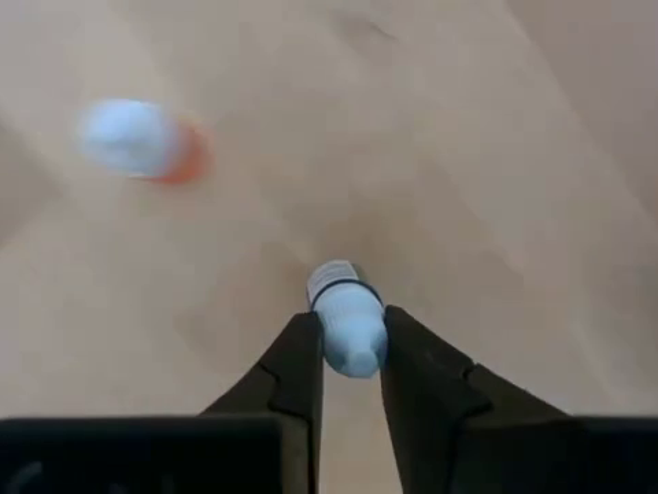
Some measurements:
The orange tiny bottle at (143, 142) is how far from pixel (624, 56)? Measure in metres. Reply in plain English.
Straight-line distance, pixel (624, 56) to the orange tiny bottle at (143, 142): 0.146 metres.

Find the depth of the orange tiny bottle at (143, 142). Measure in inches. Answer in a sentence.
Looking through the camera, the orange tiny bottle at (143, 142) is about 3.6 inches away.

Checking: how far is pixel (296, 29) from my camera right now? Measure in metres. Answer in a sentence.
Pixel (296, 29) has a depth from the camera of 0.132 metres.

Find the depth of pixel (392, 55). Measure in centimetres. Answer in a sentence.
The z-distance from the camera to pixel (392, 55) is 13.6 centimetres.

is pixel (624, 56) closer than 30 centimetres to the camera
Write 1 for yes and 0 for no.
1

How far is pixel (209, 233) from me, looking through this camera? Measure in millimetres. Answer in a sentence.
From where the picture was taken, pixel (209, 233) is about 135 millimetres away.

